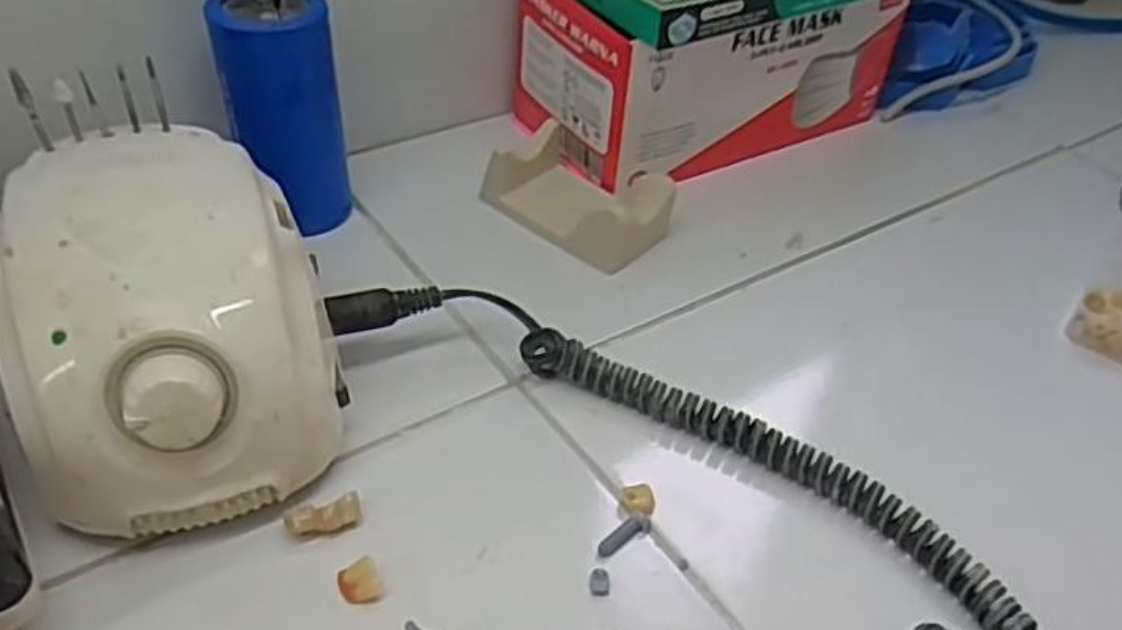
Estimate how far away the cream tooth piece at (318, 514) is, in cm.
32.1
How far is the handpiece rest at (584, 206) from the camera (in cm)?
45.7
